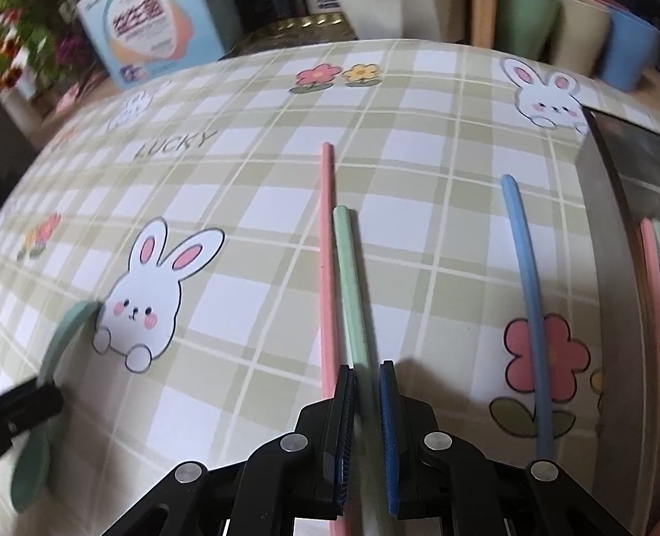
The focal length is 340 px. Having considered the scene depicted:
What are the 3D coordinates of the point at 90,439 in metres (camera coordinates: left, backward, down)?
(0.133, -0.131, 0.086)

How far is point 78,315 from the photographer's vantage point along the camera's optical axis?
0.551 ft

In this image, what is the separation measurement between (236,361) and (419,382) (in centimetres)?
7.7

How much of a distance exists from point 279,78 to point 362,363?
0.274 meters

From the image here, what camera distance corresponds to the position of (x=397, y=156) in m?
0.189

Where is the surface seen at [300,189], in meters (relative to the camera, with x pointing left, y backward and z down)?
(0.017, -0.188, -0.044)

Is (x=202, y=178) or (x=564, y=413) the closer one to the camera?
(x=564, y=413)

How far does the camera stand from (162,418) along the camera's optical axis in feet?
0.431

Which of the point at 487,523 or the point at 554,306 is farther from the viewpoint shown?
the point at 554,306

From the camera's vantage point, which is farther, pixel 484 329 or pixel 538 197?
pixel 538 197

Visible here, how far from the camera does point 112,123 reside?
1.132 ft

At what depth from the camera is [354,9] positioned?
0.280m

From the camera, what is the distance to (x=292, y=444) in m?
0.074

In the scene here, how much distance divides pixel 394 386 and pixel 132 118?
0.409 meters

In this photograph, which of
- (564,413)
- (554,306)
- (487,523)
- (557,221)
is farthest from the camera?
(557,221)

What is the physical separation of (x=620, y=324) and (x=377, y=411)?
10.2cm

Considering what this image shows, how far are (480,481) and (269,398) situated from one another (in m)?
0.092

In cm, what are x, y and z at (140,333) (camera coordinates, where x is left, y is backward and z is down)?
(10.2, -15.8, 3.2)

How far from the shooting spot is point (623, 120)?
0.130 m

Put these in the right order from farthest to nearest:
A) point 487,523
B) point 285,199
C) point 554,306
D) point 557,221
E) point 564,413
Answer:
point 285,199 → point 557,221 → point 554,306 → point 564,413 → point 487,523

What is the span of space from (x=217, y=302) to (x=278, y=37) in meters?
0.473

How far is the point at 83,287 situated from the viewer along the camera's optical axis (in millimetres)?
190

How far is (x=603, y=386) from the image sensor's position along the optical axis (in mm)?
98
